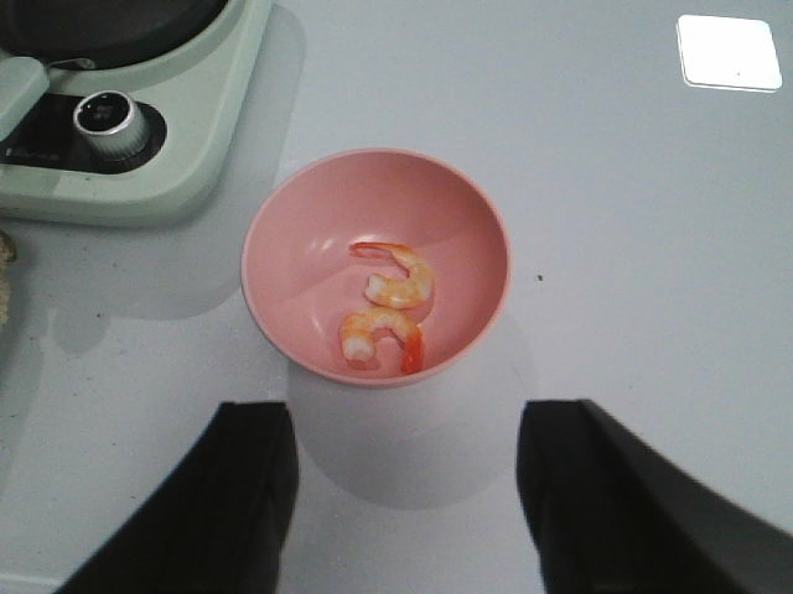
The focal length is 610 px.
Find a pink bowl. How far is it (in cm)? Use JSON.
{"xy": [369, 194], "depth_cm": 35.0}
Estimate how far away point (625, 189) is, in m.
0.397
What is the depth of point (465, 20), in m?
0.467
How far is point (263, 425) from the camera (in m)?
0.102
